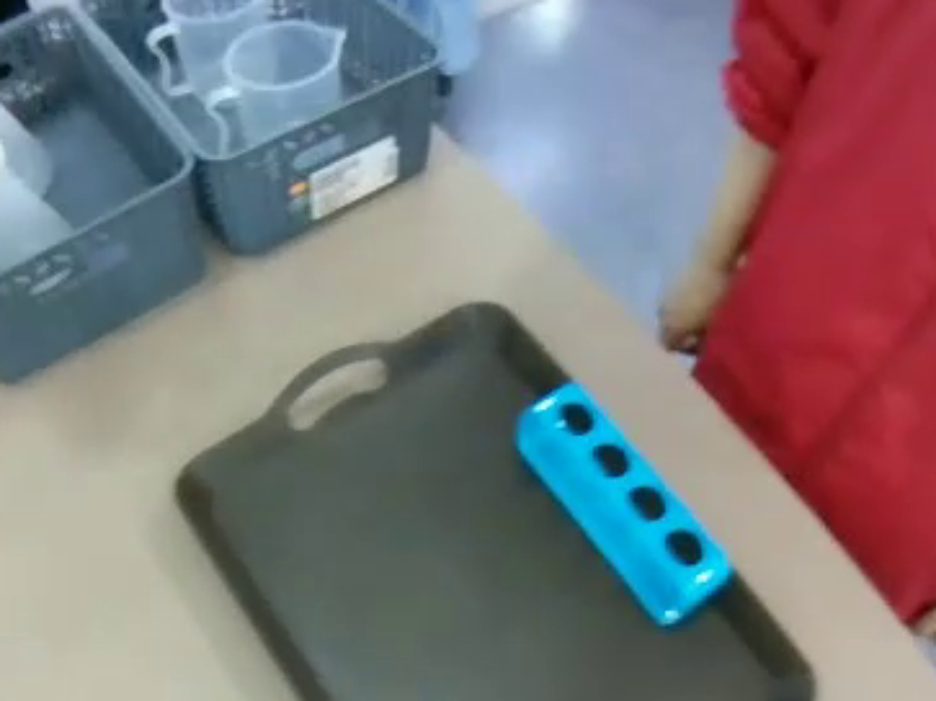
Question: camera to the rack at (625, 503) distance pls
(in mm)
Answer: Looks like 580 mm.

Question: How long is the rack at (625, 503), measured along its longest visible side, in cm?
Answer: 17.4 cm end to end.

